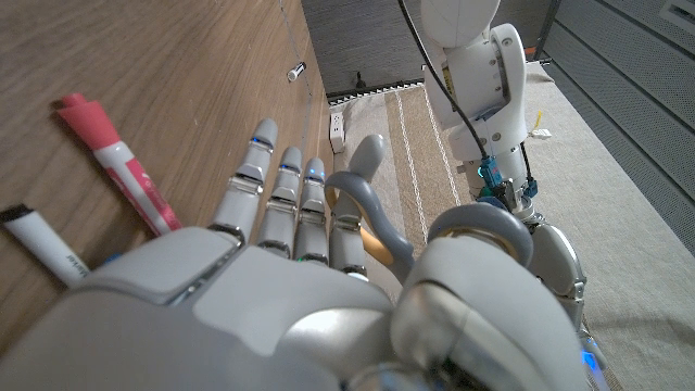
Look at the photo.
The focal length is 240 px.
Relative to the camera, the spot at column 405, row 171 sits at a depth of 0.788 m.
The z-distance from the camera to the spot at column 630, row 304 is 0.490 m.
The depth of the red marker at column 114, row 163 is 0.153 m.
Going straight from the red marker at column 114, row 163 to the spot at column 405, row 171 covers 0.718 m.
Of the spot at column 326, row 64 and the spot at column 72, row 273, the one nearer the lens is the spot at column 72, row 273.
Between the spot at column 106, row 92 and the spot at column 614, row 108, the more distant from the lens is the spot at column 614, row 108.
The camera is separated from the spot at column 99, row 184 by 0.154 m.
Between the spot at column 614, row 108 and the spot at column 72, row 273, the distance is 2.124 m.
